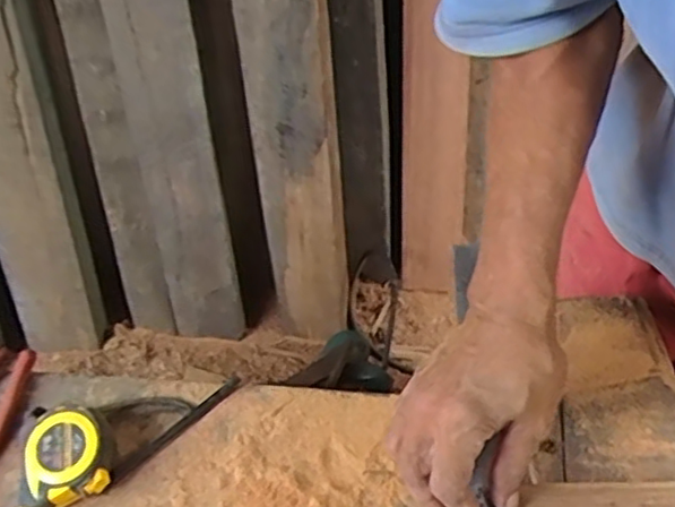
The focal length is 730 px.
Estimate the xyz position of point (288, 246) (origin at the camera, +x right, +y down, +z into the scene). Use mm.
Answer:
(-71, -11, 1103)

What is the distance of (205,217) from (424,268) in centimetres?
39.3

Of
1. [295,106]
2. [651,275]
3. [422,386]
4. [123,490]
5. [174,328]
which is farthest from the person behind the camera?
[174,328]

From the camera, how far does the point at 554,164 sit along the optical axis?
432mm

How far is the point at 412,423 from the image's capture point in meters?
0.443

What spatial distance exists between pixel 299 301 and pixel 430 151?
321mm

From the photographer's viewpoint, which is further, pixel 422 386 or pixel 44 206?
pixel 44 206

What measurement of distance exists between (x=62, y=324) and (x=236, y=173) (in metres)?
0.357

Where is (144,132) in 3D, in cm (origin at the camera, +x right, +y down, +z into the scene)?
(-26.1, -16.3, 102.1)

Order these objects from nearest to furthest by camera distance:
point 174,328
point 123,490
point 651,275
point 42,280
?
point 123,490, point 651,275, point 42,280, point 174,328

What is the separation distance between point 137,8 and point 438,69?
0.453m

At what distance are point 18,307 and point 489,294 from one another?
0.900m

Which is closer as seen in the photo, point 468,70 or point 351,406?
point 351,406

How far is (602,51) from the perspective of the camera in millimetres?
432

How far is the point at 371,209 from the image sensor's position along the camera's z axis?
1.188 metres

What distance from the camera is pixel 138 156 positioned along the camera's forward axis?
1.056 metres

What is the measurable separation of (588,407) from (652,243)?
14.4cm

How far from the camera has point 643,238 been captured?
568 mm

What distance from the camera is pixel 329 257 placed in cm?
112.7

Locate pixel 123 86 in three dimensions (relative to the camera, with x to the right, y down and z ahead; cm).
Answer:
(-27.9, -21.9, 99.0)

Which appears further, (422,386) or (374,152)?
(374,152)

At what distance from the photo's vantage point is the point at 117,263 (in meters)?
1.151

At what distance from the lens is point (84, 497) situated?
547 millimetres
